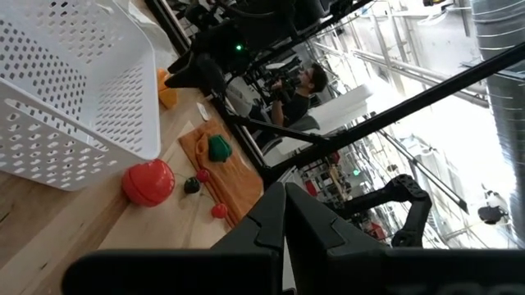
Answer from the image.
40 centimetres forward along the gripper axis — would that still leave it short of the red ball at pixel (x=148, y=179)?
No
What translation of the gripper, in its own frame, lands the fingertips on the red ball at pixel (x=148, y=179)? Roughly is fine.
Left: 14 centimetres / down: 7 centimetres / forward: 16 centimetres
